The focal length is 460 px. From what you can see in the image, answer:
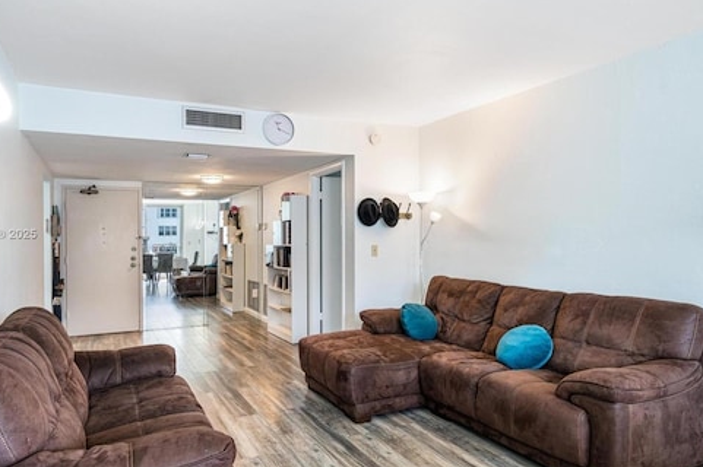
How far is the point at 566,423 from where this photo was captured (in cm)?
238

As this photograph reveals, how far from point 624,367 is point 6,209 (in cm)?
364

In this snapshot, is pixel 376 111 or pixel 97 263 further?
pixel 97 263

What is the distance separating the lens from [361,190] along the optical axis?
4608mm

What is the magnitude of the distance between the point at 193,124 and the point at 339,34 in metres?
1.76

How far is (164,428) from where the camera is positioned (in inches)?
76.4

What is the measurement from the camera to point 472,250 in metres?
4.20

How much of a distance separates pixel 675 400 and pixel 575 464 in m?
0.59

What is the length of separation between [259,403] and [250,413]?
0.69ft

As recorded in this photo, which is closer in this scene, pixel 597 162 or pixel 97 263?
pixel 597 162

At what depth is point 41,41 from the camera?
250 centimetres

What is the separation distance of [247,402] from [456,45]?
115 inches

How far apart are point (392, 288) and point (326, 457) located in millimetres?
2275

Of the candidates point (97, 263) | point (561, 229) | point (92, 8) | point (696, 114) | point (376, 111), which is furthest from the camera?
point (97, 263)

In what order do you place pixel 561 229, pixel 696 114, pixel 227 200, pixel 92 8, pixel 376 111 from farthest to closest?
pixel 227 200
pixel 376 111
pixel 561 229
pixel 696 114
pixel 92 8

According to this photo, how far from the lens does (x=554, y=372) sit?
301cm

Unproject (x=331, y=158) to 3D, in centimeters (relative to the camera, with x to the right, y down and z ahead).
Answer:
(-22, -78, 477)

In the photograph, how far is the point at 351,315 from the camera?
465 centimetres

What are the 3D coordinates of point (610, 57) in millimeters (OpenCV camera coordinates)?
(1638, -1122, 3076)

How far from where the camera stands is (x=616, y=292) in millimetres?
3128

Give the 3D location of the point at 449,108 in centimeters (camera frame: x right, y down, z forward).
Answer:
(87, -112, 422)

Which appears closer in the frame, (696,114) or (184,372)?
(696,114)

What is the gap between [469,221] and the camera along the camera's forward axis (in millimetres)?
4242
